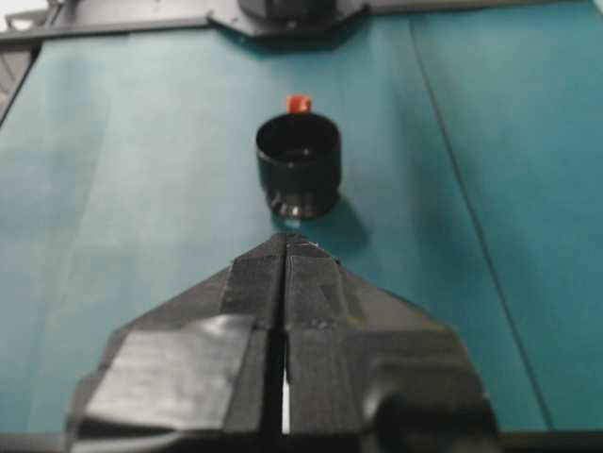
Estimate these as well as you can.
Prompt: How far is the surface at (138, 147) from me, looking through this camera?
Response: 581 mm

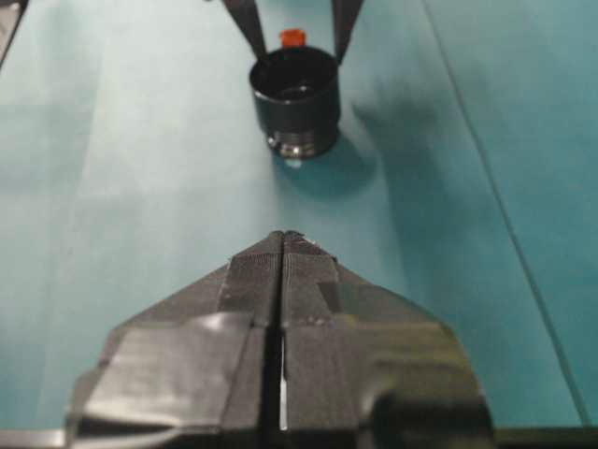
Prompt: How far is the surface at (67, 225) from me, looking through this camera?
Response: 470 mm

